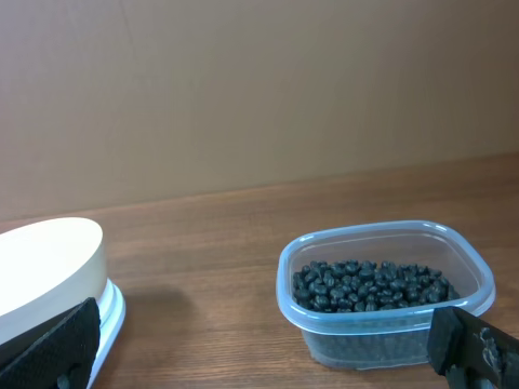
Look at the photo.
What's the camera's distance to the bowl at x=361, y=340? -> 25.5 cm.
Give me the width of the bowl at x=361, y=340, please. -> 15.2 cm, roughly.
